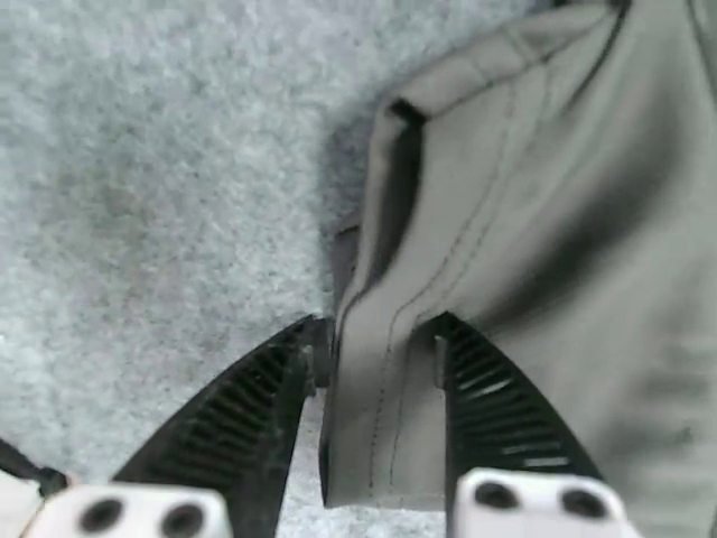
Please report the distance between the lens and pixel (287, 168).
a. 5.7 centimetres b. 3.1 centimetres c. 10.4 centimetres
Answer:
c
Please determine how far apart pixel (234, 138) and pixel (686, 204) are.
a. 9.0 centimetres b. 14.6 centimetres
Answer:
a
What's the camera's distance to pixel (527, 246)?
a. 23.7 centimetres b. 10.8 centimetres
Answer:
b
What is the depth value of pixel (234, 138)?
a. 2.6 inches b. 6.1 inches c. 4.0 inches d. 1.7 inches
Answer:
c
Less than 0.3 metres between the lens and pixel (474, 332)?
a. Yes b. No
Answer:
a
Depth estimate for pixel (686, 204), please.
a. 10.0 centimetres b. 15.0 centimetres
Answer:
a
